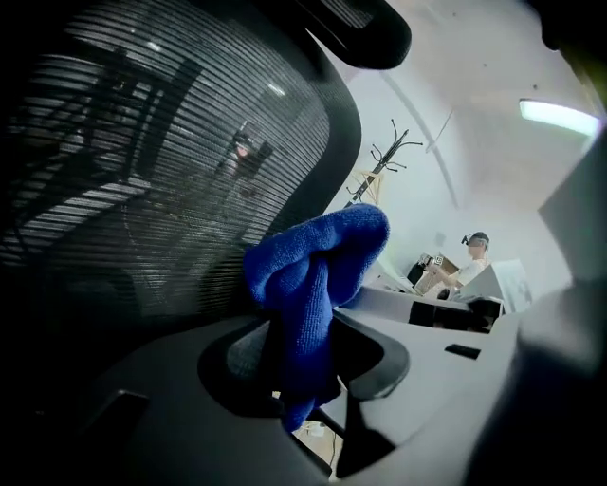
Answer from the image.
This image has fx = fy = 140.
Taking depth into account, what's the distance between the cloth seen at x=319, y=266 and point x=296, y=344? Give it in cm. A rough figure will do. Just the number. 5
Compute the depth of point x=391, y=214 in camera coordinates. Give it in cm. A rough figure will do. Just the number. 145
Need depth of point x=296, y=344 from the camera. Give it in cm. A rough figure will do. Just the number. 7
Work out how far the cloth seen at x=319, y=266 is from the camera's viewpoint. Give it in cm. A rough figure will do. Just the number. 9
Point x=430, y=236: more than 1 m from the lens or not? Yes
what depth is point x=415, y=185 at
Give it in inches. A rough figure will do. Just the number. 52
